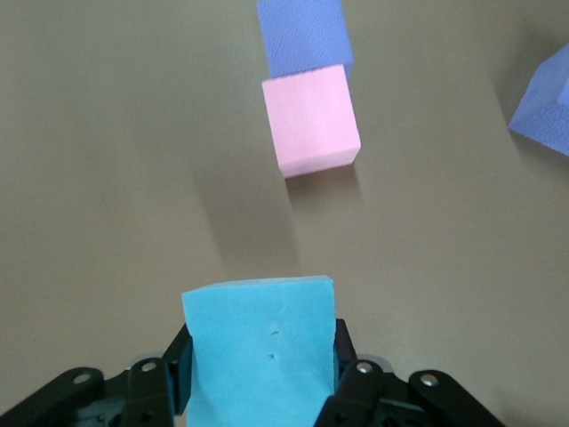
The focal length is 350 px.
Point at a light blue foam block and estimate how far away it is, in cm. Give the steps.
Location: (263, 333)
Opposite edges: (194, 356), (332, 350)
Size in the image = √((332 − 194)² + (356 − 350)²) = 138 px
Real size ≈ 5.5 cm
Distance = focal length × real size / size in the image = 350 × 5.5 / 138 = 13.9 cm
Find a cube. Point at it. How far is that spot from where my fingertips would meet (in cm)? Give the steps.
Where the fingertips would meet: pixel (265, 347), depth ≈ 16.4 cm
Cube: pixel (308, 104), depth ≈ 24.2 cm
Ahead = object depth − fingertip depth = 24.2 − 16.4 = 7.8 cm
Right of the fingertips ≈ 2.6 cm
Down from the fingertips ≈ -14.2 cm
Straight-line distance = √(ahead² + right² + down²) = √(7.8² + 2.6² + (-14.2)²) = 16.4 cm
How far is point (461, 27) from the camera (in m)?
0.294
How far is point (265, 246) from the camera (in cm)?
30.2
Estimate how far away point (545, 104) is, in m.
0.243
